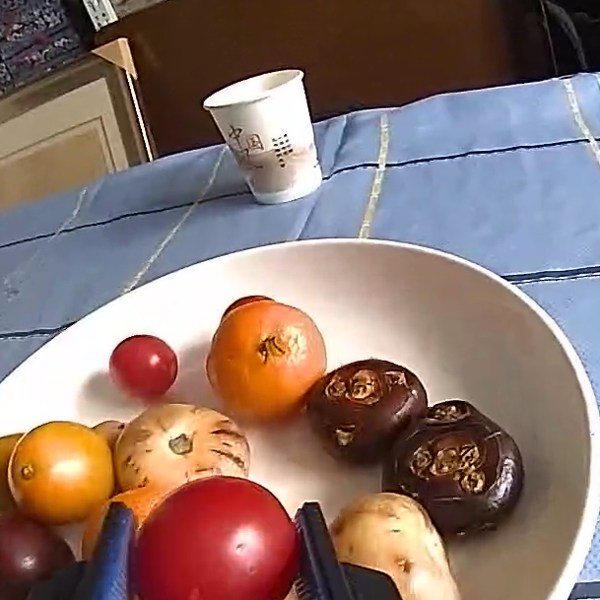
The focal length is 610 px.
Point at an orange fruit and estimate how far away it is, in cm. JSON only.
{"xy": [264, 356], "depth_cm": 21.7}
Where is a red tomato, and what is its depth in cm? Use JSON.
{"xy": [215, 556], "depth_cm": 10.3}
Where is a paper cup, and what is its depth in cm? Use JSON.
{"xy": [264, 115], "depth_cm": 37.9}
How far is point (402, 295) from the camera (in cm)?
25.1
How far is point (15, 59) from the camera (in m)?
1.370
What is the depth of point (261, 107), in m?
0.376
